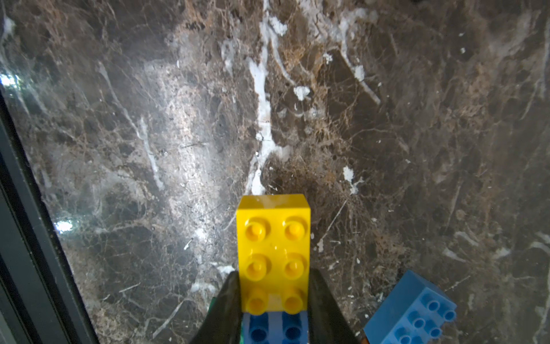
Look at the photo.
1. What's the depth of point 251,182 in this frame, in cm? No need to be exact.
14cm
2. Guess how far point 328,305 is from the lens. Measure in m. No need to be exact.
0.07m
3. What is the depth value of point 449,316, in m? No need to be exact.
0.14m
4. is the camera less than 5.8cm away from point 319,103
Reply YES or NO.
NO
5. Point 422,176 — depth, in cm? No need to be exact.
14cm
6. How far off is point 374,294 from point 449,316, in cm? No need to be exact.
5cm
